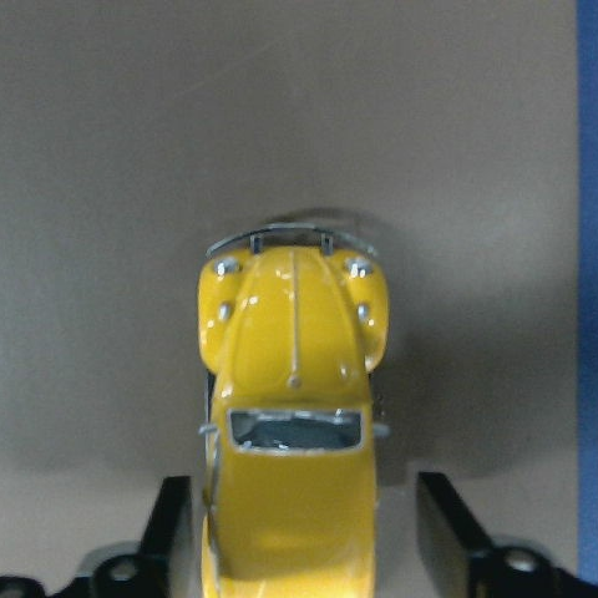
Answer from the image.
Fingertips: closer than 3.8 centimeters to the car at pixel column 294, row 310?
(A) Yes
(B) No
B

